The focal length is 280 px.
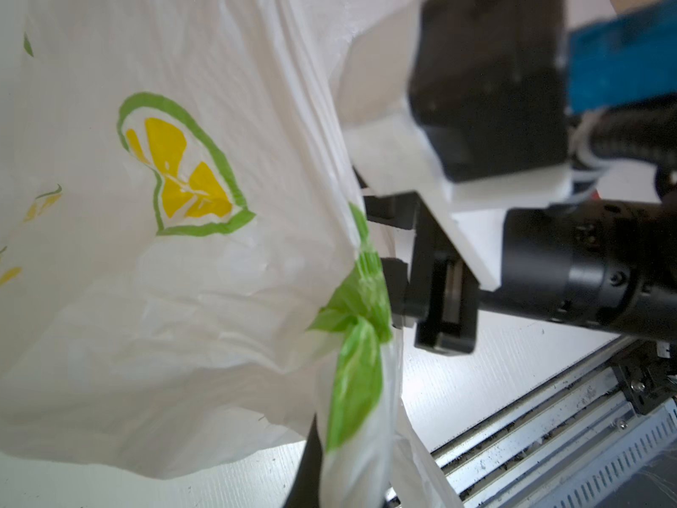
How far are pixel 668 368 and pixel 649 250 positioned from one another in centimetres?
44.1

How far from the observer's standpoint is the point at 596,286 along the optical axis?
0.352ft

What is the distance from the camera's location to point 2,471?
0.228 meters

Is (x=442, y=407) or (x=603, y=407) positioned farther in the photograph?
(x=603, y=407)

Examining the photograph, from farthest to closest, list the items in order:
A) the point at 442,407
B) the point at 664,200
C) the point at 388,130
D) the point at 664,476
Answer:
the point at 664,476
the point at 442,407
the point at 664,200
the point at 388,130

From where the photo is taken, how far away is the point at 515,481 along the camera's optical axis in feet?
1.035

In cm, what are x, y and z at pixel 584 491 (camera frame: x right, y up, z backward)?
(28.8, -25.9, -32.9)

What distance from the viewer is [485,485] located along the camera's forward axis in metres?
0.310

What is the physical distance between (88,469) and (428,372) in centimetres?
33.0

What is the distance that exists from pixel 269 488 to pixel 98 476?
0.478 feet

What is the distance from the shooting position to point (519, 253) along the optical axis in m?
0.112

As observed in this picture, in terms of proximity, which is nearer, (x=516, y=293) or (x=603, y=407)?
(x=516, y=293)

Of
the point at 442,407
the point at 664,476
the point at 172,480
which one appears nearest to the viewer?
the point at 172,480

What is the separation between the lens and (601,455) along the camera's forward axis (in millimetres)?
343

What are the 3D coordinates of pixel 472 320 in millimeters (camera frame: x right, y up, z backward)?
(51, -24, -107)

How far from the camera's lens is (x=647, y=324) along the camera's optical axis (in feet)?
0.352

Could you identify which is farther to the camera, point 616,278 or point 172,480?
point 172,480

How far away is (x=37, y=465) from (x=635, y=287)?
41.2 cm

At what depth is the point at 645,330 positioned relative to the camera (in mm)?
109

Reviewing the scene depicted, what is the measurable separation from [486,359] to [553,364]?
0.316ft

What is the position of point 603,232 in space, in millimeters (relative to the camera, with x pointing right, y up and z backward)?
(101, 8, -108)

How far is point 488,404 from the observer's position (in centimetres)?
32.8

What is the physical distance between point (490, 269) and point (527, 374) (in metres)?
0.328
